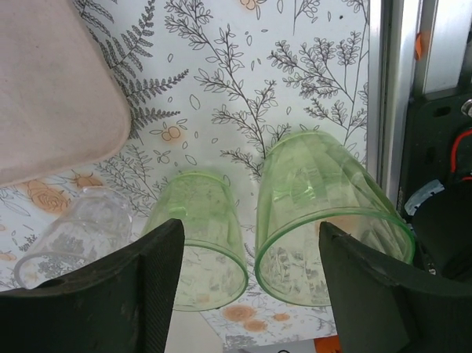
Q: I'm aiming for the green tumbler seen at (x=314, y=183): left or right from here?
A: Right
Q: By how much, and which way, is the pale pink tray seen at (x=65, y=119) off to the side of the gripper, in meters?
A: Left by 0.118 meters
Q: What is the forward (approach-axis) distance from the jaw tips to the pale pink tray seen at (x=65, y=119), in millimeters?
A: Approx. 75 millimeters
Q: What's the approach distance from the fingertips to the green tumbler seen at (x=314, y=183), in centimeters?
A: Approx. 2.1 centimeters
